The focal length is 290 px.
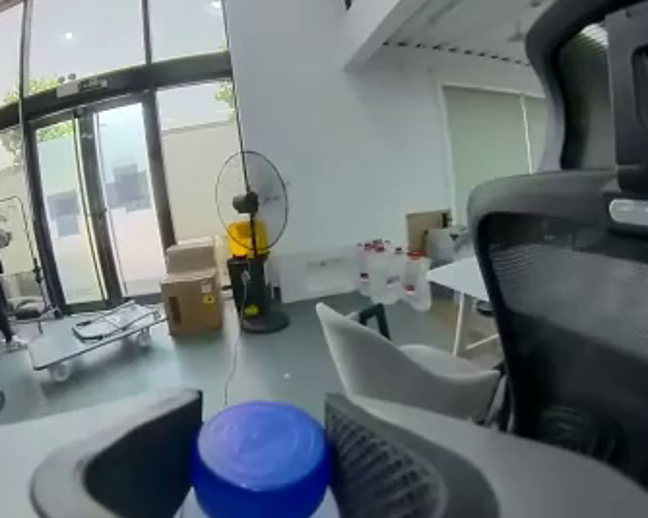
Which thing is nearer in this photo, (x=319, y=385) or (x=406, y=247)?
(x=319, y=385)

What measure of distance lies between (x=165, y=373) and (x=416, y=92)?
381.9 cm

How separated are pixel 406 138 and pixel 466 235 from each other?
1.269m

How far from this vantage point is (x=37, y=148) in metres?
2.259

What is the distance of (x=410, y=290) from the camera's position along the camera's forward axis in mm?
2770

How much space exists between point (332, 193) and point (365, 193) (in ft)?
1.251

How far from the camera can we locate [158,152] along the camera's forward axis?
9.042 feet

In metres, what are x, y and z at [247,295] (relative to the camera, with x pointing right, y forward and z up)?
(-0.729, 2.733, -0.361)

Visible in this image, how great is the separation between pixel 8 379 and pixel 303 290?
9.240ft

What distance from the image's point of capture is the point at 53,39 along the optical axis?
206.2cm

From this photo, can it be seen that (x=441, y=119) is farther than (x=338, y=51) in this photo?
Yes

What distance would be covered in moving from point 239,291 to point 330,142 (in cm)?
182.4

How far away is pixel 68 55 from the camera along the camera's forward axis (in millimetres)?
2186

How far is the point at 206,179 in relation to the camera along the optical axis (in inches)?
117.83

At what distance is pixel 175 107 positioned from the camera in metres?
2.764

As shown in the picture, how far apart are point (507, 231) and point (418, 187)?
10.824 feet

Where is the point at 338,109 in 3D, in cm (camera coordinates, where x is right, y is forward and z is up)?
(20.0, 297.7, 160.4)

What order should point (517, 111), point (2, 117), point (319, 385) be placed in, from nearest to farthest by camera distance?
1. point (319, 385)
2. point (2, 117)
3. point (517, 111)

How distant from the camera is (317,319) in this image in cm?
256.0

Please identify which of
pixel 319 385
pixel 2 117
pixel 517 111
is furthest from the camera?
pixel 517 111

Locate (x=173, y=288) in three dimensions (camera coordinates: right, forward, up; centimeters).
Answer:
(-125.9, 224.7, -25.7)

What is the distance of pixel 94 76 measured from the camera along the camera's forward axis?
90.78 inches

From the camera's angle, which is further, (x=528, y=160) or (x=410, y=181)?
(x=528, y=160)
